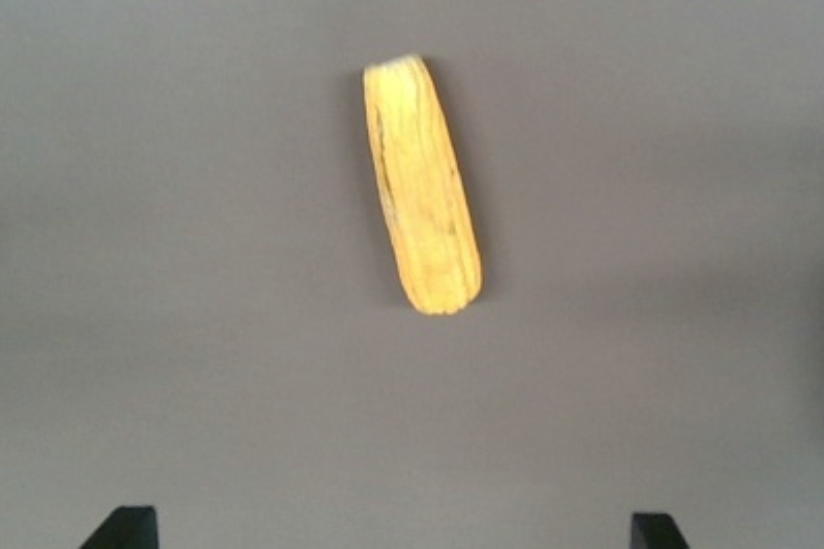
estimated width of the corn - 4.8 centimetres.
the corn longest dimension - 15.2 centimetres.
